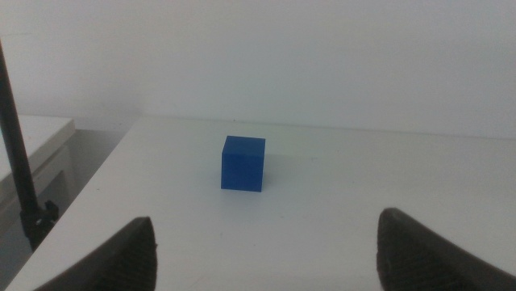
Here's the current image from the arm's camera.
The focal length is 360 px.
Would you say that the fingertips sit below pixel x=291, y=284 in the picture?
No.
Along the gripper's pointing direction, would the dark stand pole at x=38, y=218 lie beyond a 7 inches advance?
Yes.
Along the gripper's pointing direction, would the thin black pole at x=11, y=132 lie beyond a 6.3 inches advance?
Yes.
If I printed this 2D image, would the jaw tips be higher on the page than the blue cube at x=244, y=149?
No.
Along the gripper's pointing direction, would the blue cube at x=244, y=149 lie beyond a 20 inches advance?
No.
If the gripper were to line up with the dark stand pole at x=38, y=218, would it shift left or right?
left
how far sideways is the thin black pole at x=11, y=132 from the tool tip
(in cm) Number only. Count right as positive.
-28.4
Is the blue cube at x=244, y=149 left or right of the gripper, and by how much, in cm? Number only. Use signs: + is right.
-1.9
